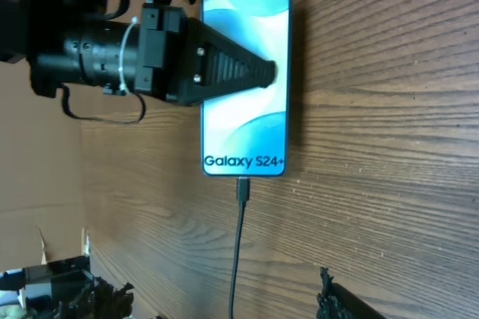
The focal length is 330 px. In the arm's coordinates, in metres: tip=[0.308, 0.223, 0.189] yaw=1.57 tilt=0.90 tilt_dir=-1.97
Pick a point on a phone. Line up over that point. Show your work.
Phone: pixel (244, 115)
Spot straight below the gripper: (444, 207)
Error right in the picture ≈ -0.138 m
Error up in the picture ≈ 0.066 m
Picture right, in the arm's axes = (cos(yaw), sin(yaw)) = (cos(1.57), sin(1.57)) = (0.001, 1.000)
Picture up, in the arm's axes = (-sin(yaw), cos(yaw)) = (-1.000, 0.001)
Move = error right × picture right + error up × picture up = -0.138 × (0.001, 1.000) + 0.066 × (-1.000, 0.001) = (-0.066, -0.138) m
New position = tip + move = (0.308, 0.223) + (-0.066, -0.138) = (0.242, 0.085) m
Distance to move = √((-0.066)² + (-0.138)²) = 0.153 m
Lined up to begin with (within 0.02 m)? 0.153 ≥ 0.02, so no
